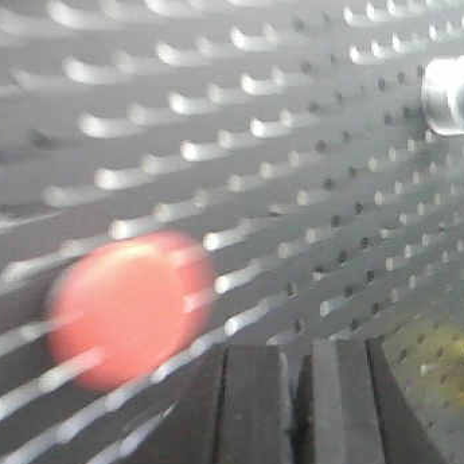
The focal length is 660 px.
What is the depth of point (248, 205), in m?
0.237
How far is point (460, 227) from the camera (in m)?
0.353
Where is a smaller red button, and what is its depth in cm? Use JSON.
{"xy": [131, 307], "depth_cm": 18.5}
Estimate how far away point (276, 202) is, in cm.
24.8
